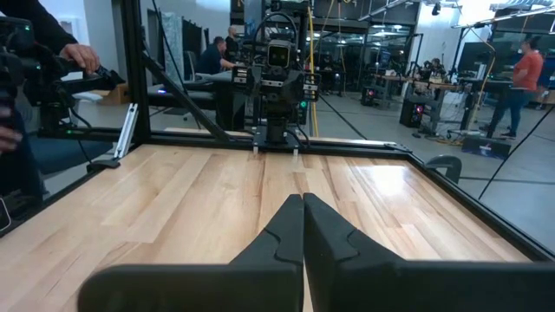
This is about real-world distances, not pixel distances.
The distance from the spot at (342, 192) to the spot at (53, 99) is 76.1 cm.
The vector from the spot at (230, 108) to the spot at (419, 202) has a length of 89.7 cm.
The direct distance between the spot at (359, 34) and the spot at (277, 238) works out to 670.3 cm.
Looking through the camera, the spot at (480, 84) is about 398.0 cm away.
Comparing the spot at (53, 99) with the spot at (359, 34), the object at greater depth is the spot at (359, 34).
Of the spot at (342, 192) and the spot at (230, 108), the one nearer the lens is the spot at (342, 192).
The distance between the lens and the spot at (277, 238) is 6.8 cm.
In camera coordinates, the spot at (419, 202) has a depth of 54.1 cm.
